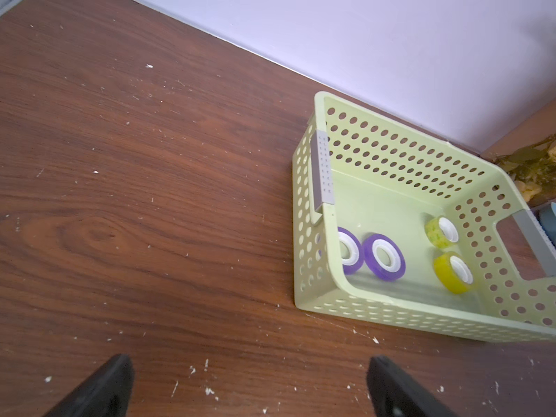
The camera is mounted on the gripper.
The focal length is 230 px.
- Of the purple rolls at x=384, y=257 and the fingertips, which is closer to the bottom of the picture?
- The fingertips
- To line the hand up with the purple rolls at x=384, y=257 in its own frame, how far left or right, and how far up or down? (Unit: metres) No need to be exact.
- Right 0.16 metres, then down 0.08 metres
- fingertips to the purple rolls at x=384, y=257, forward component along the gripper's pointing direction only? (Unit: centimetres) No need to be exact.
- 18 centimetres
